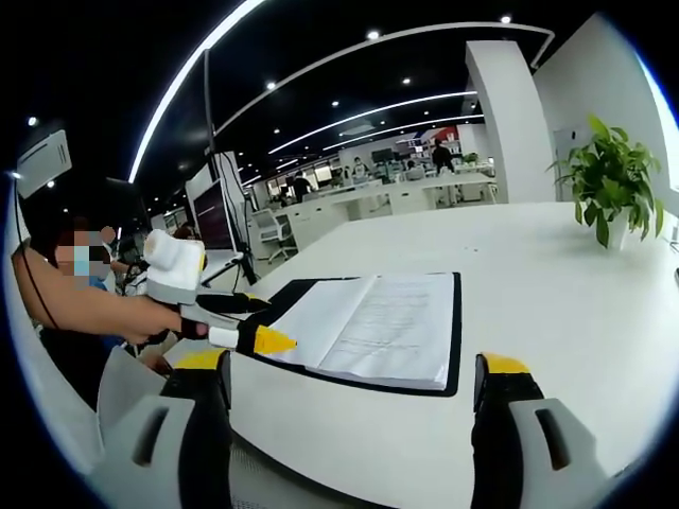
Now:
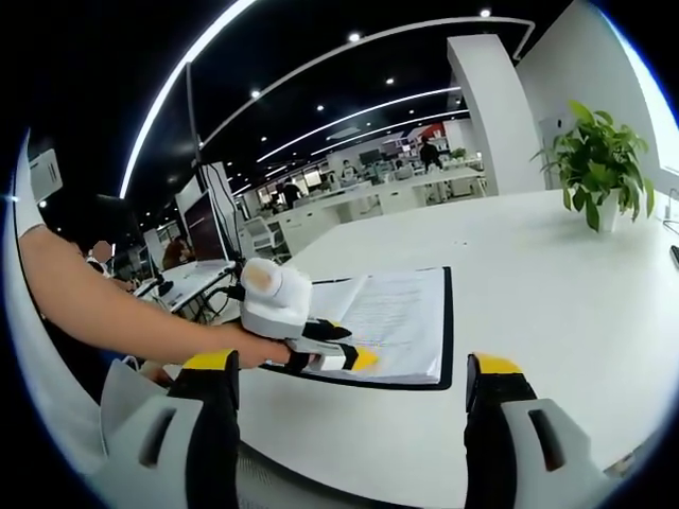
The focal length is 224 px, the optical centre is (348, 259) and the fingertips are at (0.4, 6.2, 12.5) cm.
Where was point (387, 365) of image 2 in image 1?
[394, 368]
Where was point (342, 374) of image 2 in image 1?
[347, 375]
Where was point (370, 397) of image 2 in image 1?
[375, 399]
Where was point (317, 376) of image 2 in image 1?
[321, 375]
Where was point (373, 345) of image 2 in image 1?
[381, 346]
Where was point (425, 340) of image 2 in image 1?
[433, 345]
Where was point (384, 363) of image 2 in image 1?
[391, 365]
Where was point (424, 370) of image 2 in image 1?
[432, 376]
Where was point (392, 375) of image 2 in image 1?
[399, 379]
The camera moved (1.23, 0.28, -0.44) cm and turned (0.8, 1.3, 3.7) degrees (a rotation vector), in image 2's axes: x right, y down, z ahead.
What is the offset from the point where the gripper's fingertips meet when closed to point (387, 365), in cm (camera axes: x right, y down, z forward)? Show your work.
Same point in image 1: (394, 368)
Lens distortion: small
Corrected for the turn = (394, 368) rotated by (-0.8, -1.3, -3.7) degrees = (396, 368)
Parallax in x = 396 - 387 = 9 px, too small to triangulate
Estimated depth: about 27.3 cm
Right of the camera: about 5.2 cm
Down from the camera: about 14.2 cm
From the fingertips = (right, down, depth) - fingertips = (5.2, 14.2, 27.3) - (0.4, 6.2, 12.5) = (4.8, 8.0, 14.8) cm
Would closing now pinch that exact spot? no
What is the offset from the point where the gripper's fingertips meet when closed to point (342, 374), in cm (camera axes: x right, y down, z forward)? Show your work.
Same point in image 1: (347, 375)
Lens distortion: small
Corrected for the turn = (347, 375) rotated by (-0.8, -1.3, -3.7) degrees = (350, 379)
Parallax in x = 350 - 342 = 8 px, too small to triangulate
Estimated depth: about 28.7 cm
Right of the camera: about -0.9 cm
Down from the camera: about 16.4 cm
From the fingertips = (right, down, depth) - fingertips = (-0.9, 16.4, 28.7) - (0.4, 6.2, 12.5) = (-1.3, 10.2, 16.2) cm
Would closing now pinch that exact spot? no
